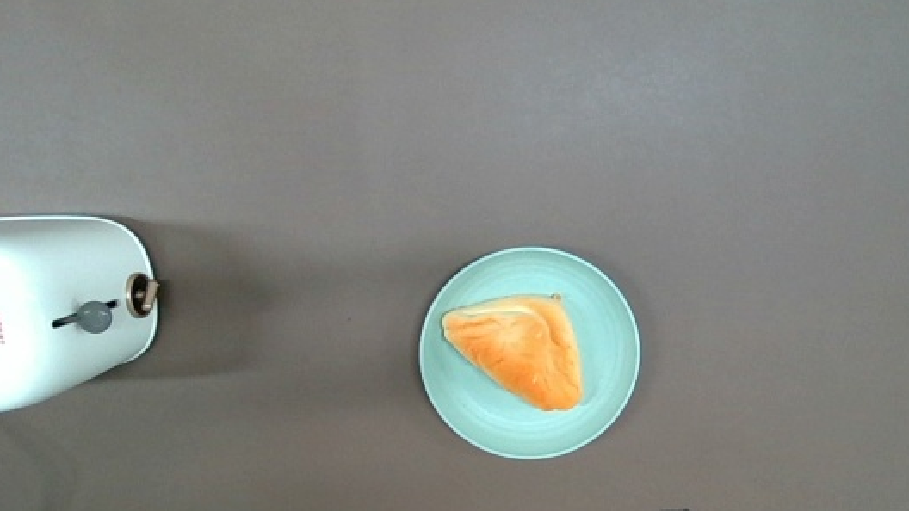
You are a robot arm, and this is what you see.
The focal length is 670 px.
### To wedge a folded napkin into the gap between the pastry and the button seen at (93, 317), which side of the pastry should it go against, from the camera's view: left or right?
Left

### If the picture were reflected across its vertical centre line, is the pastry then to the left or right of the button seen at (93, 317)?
Left

